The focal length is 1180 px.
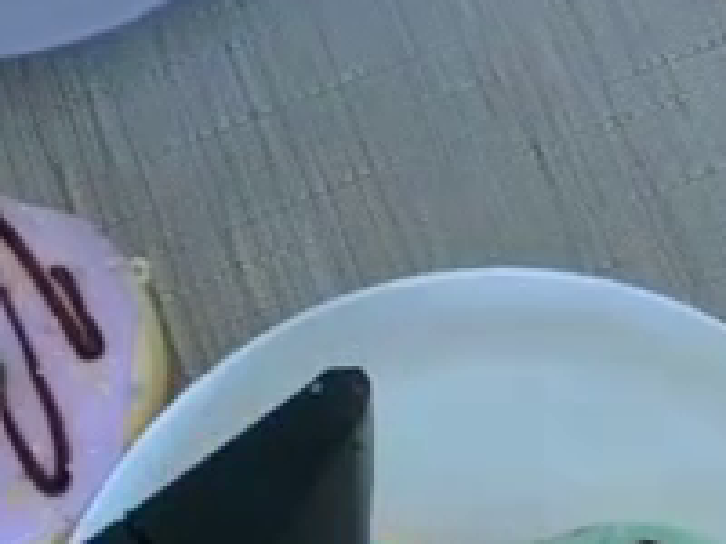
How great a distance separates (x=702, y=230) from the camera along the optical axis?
0.282 m

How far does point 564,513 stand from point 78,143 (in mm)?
148

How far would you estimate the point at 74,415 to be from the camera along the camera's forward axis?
256mm

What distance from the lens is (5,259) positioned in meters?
0.266

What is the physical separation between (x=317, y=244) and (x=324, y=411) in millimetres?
193

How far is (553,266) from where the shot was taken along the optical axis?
282mm

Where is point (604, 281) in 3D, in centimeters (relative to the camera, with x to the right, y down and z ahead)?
(5.4, 0.2, 25.6)

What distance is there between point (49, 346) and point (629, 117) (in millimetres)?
147

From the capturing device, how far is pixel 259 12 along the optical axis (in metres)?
0.305

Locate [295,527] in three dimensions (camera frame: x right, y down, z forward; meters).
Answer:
(-0.004, 0.017, 0.079)

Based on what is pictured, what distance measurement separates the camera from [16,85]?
1.002 feet

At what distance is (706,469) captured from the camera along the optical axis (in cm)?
26.0

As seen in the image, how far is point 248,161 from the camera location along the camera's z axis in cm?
29.5

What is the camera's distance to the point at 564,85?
11.57 inches

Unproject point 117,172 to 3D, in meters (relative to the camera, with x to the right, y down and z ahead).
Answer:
(-0.059, -0.025, 0.297)

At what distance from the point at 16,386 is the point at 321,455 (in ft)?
0.606
